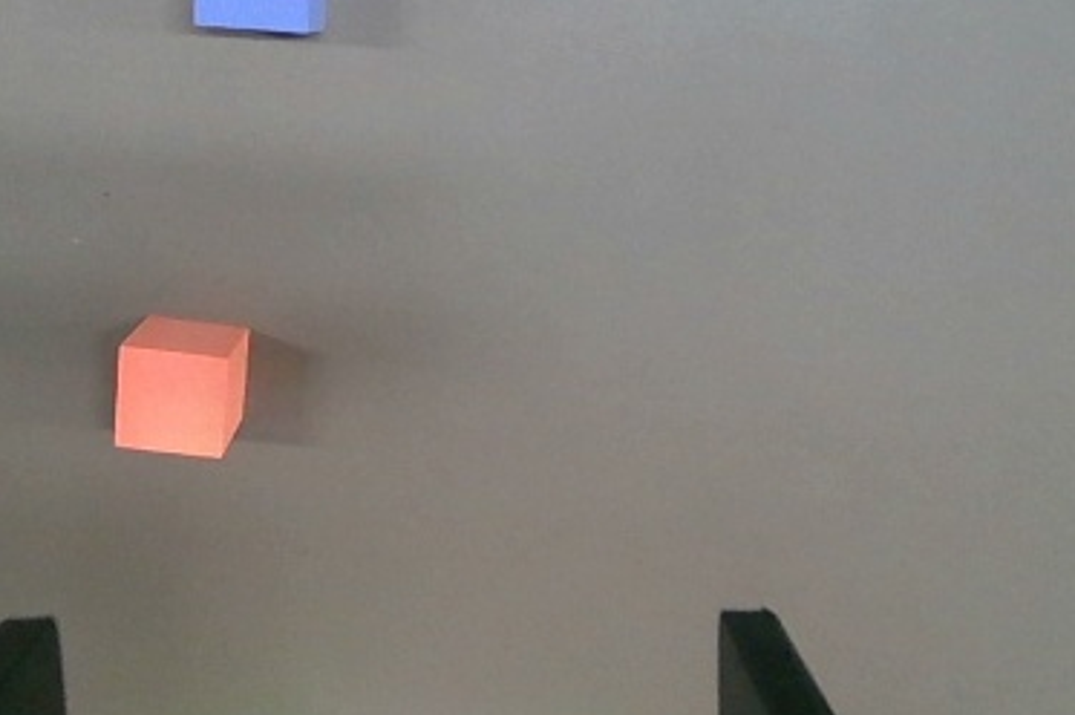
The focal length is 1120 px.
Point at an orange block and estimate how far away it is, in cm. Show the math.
Position in the image: (180, 407)
Opposite edges: (175, 454), (186, 322)
Size in the image = sqrt((186 - 175)^2 + (454 - 322)^2) = 132 px
Physical size: about 7.6 cm
Depth = focal length * physical size / size in the image = 1120 * 7.6 / 132 = 64.5 cm
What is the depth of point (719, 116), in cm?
64.4
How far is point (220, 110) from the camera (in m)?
0.654
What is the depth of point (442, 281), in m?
0.670
